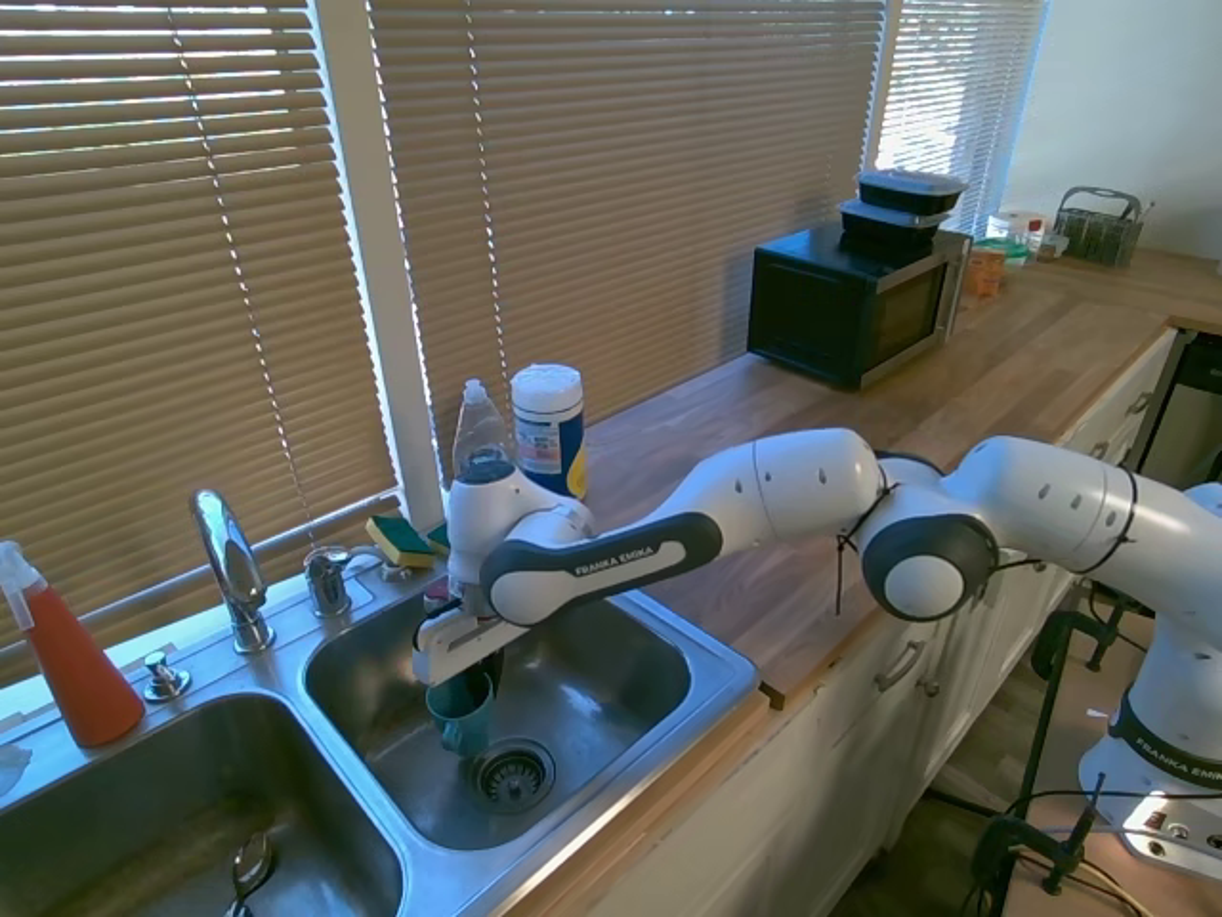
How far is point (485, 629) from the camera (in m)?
0.950
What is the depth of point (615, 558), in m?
0.761
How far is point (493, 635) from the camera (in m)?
0.964
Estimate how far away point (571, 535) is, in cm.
84.0
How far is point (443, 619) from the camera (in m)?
0.905
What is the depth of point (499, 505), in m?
0.860
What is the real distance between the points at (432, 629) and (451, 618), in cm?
2.8
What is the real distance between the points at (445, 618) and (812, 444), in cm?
46.8
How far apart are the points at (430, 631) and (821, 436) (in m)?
0.491
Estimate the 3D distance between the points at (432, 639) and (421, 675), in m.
0.055
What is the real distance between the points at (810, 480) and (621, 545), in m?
0.195
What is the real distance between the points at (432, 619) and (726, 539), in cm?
36.1
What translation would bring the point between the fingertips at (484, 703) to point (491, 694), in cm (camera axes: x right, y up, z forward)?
1.2, 1.6, -1.1
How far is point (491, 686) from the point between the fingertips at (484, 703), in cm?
3.5
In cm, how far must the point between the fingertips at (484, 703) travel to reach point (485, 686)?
4.1
